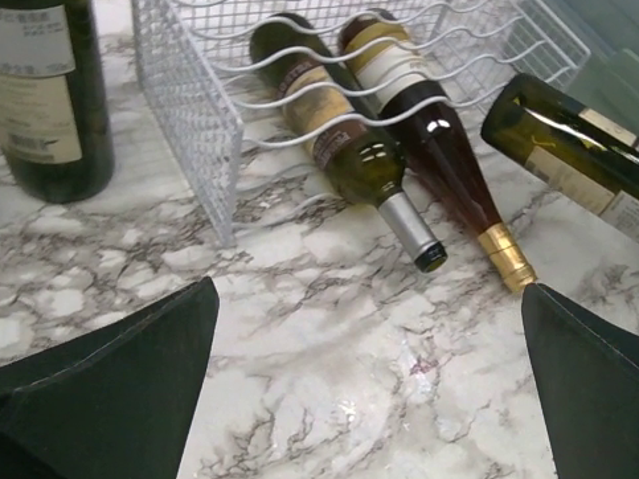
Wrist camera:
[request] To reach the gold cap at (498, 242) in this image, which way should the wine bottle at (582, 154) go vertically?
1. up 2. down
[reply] 2
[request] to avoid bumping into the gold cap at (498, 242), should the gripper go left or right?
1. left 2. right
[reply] 1
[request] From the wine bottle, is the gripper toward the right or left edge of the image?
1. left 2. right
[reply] 1
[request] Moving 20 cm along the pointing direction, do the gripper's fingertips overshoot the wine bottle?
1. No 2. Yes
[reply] 1
